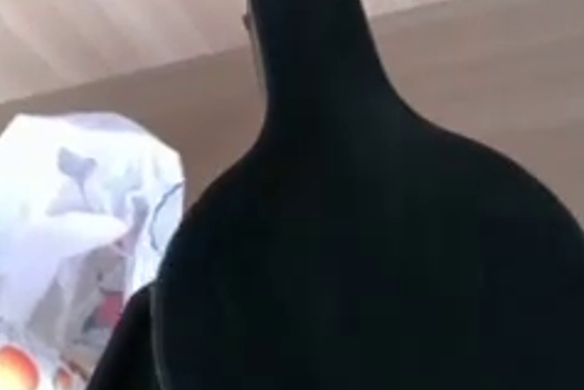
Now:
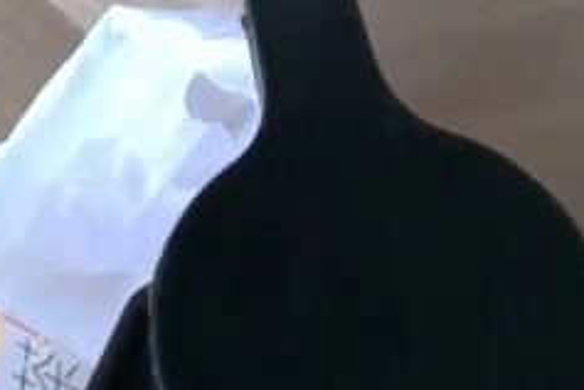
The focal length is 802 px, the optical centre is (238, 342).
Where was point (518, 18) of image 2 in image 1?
[216, 106]
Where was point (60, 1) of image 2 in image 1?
out of view
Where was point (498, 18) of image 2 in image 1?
[204, 105]
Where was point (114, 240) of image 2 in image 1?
[19, 252]
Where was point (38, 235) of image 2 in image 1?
out of view
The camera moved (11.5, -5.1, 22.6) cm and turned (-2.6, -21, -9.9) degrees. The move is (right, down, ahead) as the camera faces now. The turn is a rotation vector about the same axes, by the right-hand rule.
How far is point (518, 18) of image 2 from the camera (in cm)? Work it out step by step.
In image 1: (216, 106)
Lens distortion: small
Corrected for the turn = (216, 106) rotated by (2.6, 21, 9.9) degrees = (571, 74)
Parallax in y = 74 - 18 = 56 px
Pixels from centre = 74 - 342 = -268 px
Depth = (focal length * move down - pixels from centre * move ahead) / parallax = (802 * (-5.1) - (-268) * 22.6) / 56 = (-4090.2 - (-6056.8)) / 56 = 1966.6 / 56 = 35.1 cm
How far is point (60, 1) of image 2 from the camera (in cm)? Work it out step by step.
In image 1: out of view, so can't triangulate
Estimated depth ≈ 66.5 cm
